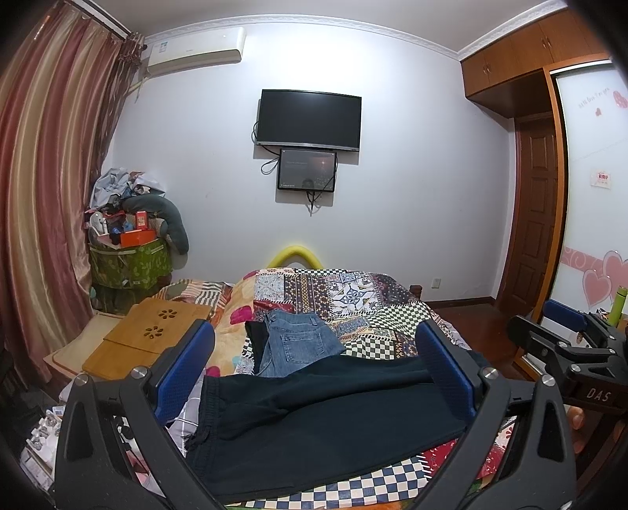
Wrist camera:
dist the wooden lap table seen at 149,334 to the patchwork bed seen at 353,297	0.80 m.
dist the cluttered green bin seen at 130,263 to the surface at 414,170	2.15 m.
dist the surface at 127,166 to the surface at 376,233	2.15 m.
